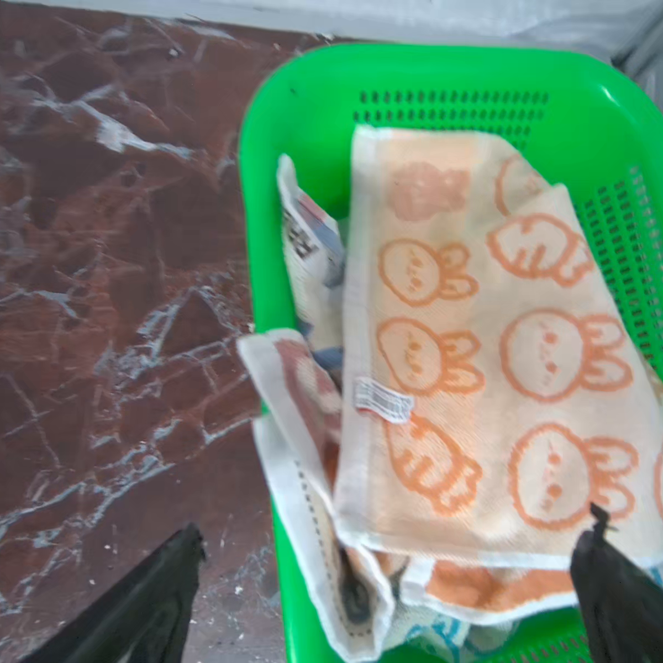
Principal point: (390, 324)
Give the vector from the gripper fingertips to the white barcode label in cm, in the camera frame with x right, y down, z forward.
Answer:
[0.0, -2.0, 9.3]
